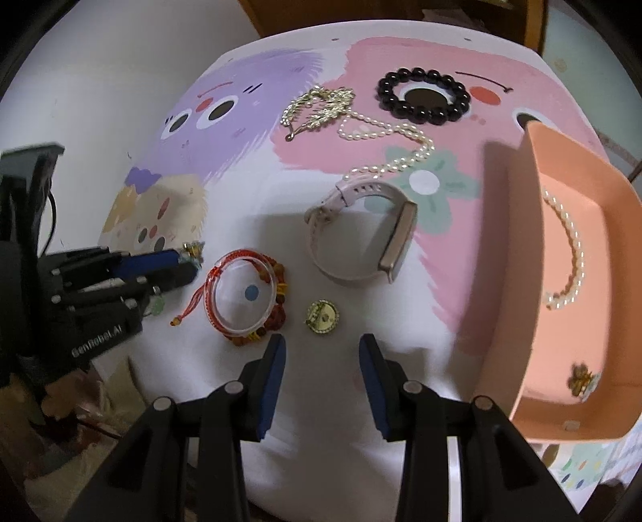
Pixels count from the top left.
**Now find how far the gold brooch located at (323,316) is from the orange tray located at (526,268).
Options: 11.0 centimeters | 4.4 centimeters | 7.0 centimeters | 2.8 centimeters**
11.0 centimeters

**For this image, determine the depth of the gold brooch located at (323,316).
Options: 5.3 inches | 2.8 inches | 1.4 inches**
5.3 inches

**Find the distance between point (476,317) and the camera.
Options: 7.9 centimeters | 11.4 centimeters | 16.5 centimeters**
11.4 centimeters

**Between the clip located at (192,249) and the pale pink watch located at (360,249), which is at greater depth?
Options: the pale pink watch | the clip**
the clip

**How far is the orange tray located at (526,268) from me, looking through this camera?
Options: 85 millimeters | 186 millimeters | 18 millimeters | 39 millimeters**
85 millimeters

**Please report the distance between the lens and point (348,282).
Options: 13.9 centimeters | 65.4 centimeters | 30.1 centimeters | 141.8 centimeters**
13.9 centimeters

